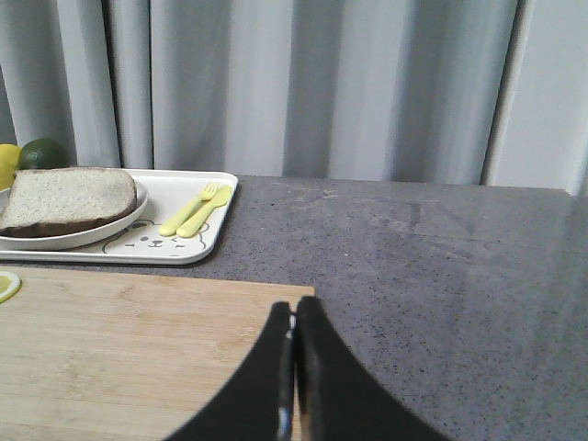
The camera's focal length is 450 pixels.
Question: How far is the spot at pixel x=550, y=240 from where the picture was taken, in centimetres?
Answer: Roughly 56 cm

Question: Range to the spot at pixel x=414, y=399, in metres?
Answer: Roughly 0.33 m

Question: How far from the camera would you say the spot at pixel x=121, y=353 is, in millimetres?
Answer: Roughly 344 mm

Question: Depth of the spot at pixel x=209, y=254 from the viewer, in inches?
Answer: Roughly 20 in

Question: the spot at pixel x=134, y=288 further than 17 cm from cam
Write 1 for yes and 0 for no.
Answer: 1

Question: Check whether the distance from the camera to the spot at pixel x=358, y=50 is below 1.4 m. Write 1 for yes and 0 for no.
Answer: 1

